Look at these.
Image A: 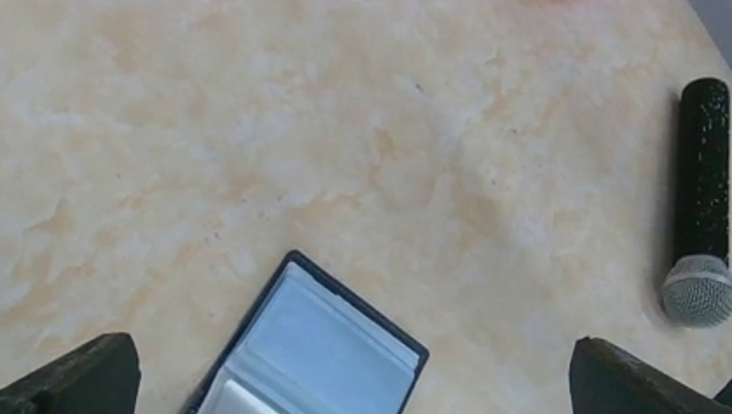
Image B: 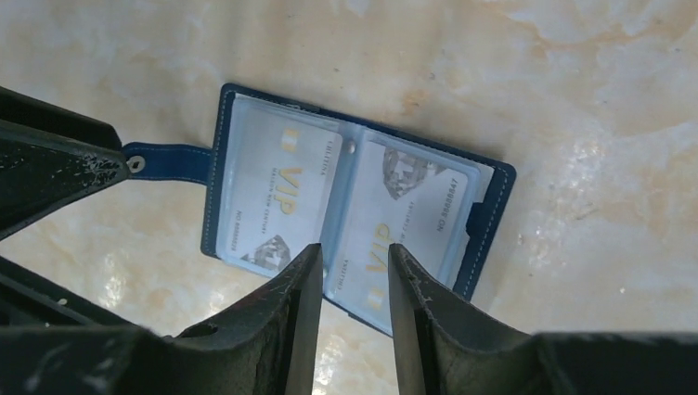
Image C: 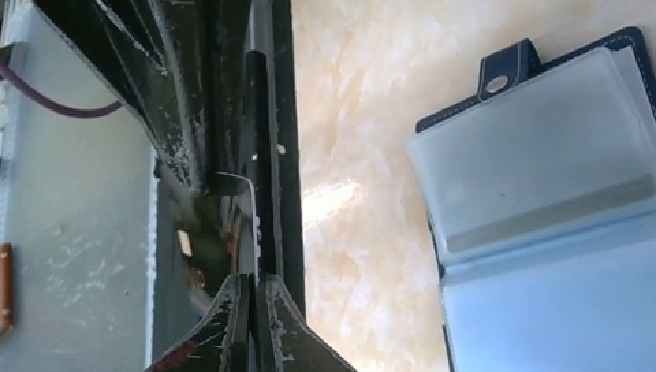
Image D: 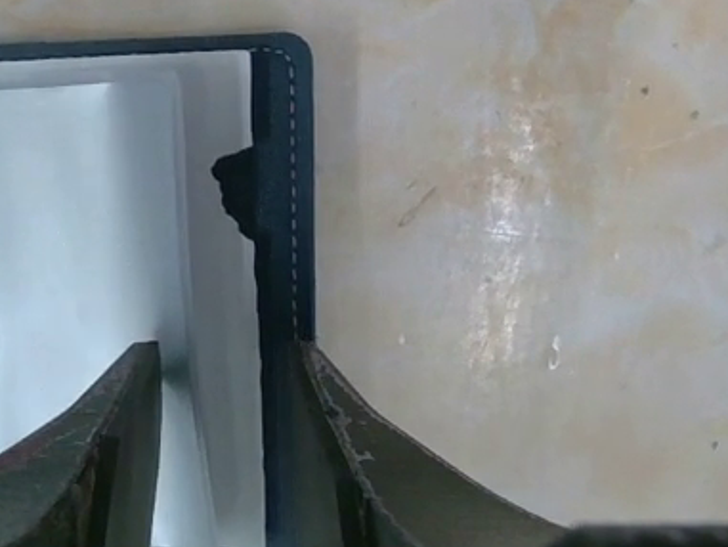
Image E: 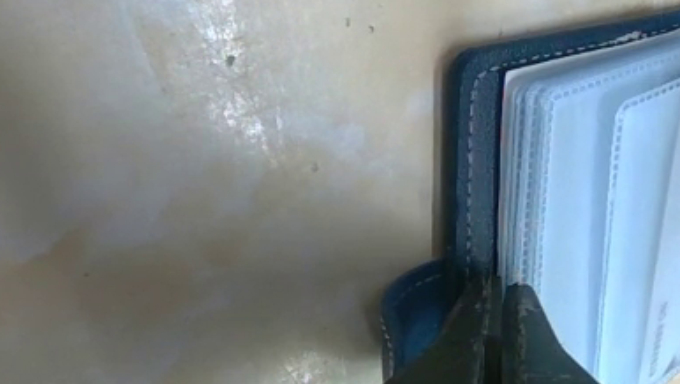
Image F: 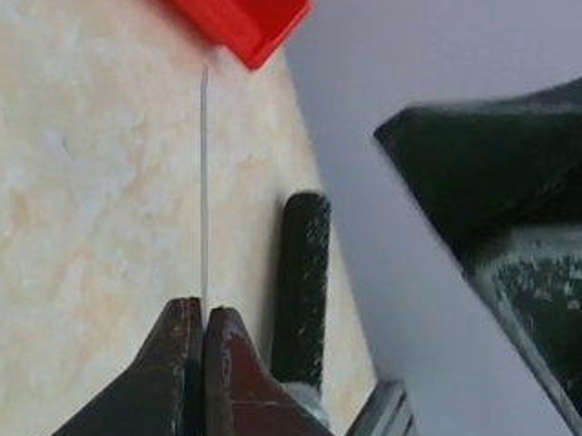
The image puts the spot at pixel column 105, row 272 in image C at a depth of 0.498 m.
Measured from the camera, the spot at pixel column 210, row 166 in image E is 0.112 m away.
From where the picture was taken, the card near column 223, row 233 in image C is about 0.166 m away.
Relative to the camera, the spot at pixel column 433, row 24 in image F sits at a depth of 0.768 m.
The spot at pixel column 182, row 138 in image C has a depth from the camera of 0.155 m.
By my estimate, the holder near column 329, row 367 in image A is 0.407 m from the camera.
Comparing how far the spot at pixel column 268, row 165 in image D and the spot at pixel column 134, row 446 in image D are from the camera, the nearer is the spot at pixel column 134, row 446 in image D.
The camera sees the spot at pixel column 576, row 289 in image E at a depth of 0.154 m.
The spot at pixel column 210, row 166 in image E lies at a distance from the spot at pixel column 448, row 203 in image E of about 0.047 m.
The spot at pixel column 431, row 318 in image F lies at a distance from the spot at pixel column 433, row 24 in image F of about 0.299 m.
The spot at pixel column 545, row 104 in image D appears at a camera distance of 0.162 m.
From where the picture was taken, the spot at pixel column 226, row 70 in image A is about 0.458 m away.
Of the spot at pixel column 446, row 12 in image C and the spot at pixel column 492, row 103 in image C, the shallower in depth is the spot at pixel column 492, row 103 in image C.
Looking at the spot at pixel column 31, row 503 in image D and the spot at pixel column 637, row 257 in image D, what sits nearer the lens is the spot at pixel column 31, row 503 in image D.
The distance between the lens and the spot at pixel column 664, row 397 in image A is 0.107 m.
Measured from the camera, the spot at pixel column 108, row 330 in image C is 0.475 m away.
